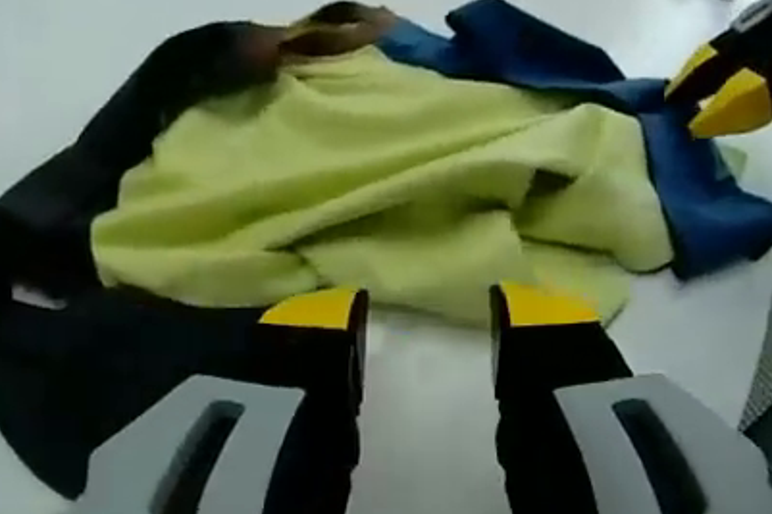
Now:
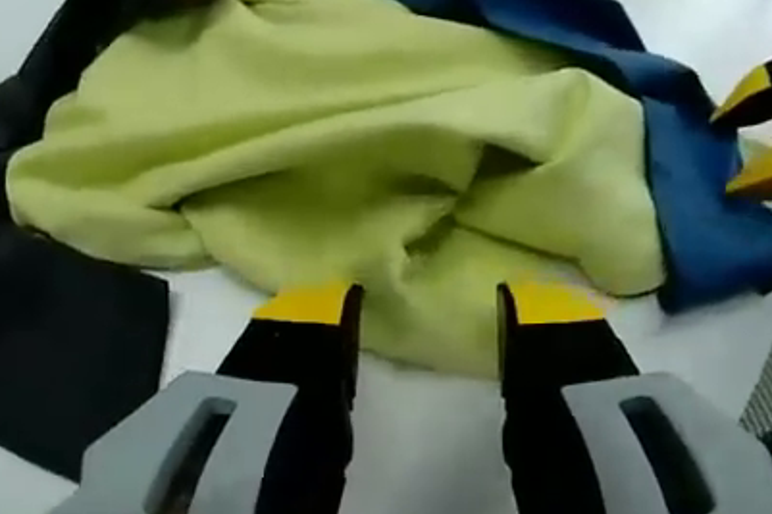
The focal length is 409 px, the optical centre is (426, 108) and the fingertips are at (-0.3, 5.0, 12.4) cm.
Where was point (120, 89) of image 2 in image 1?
[199, 156]
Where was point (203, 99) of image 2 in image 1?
[282, 159]
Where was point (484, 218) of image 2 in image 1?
[539, 229]
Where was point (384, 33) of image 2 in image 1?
[428, 95]
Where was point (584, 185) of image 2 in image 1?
[608, 192]
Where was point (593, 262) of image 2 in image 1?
[622, 250]
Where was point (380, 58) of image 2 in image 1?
[431, 115]
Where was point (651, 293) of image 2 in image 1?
[666, 267]
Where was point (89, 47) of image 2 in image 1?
[154, 119]
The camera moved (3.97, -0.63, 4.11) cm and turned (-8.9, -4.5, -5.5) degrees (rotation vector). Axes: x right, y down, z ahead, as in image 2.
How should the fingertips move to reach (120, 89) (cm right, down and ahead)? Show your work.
In image 1: (199, 156)
Lens distortion: too large to triangulate
Depth: about 15.0 cm
Right of the camera: about -14.1 cm
Down from the camera: about -0.9 cm
From the fingertips = (right, down, depth) - fingertips = (-14.1, -0.9, 15.0) - (-0.3, 5.0, 12.4) = (-13.8, -5.9, 2.6) cm
If I closed now, would that point be between the fingertips? no
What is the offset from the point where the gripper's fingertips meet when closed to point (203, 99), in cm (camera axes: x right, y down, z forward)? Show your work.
In image 1: (282, 159)
Lens distortion: too large to triangulate
Depth: about 15.6 cm
Right of the camera: about -9.5 cm
Down from the camera: about -0.4 cm
From the fingertips = (right, down, depth) - fingertips = (-9.5, -0.4, 15.6) - (-0.3, 5.0, 12.4) = (-9.2, -5.4, 3.2) cm
If I closed now, would that point be between the fingertips? no
